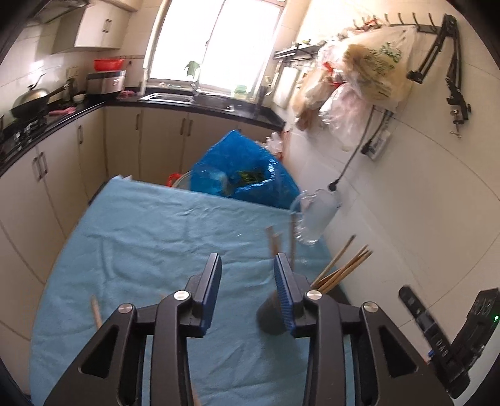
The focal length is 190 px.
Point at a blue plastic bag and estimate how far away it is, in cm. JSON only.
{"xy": [235, 154], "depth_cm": 78.4}
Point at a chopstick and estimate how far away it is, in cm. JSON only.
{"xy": [334, 261], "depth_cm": 28.5}
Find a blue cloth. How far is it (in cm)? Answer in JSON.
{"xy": [136, 247], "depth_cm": 36.5}
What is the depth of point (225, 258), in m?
0.42
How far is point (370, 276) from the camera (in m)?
0.48
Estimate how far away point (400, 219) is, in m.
0.41
